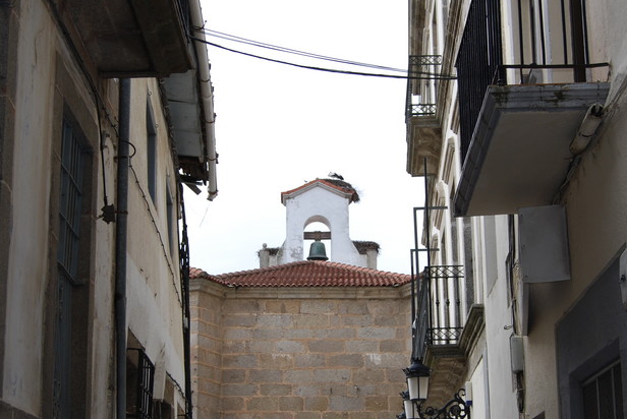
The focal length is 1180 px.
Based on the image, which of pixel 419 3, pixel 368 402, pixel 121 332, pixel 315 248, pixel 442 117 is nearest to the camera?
pixel 121 332

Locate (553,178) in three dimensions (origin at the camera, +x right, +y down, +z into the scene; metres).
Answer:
(1.38, -0.18, 6.83)

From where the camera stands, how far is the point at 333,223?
31.5 metres

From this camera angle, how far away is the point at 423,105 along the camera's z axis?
54.2 feet

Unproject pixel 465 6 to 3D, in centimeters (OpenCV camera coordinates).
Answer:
(159, -212, 1245)

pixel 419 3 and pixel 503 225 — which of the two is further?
pixel 419 3

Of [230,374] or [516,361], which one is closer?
[516,361]

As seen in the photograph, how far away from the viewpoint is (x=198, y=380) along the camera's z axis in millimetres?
23429

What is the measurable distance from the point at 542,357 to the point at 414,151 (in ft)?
31.0

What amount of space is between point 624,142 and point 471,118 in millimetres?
1858

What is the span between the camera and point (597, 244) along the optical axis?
6119 millimetres

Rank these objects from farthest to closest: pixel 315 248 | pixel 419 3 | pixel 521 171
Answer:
1. pixel 315 248
2. pixel 419 3
3. pixel 521 171

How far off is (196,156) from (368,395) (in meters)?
10.2

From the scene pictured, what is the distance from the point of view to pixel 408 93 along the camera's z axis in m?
17.0

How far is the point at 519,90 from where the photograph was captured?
5715 mm

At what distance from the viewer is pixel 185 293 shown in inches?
595

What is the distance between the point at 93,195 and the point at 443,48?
871 centimetres

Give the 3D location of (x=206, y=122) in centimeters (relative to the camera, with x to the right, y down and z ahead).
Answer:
(-127, -103, 1408)

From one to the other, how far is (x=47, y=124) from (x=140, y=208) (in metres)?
3.65

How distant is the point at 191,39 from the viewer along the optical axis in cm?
1102

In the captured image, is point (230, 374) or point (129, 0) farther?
point (230, 374)

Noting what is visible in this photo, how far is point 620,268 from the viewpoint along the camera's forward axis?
17.7 ft

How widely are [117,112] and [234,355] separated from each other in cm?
1603
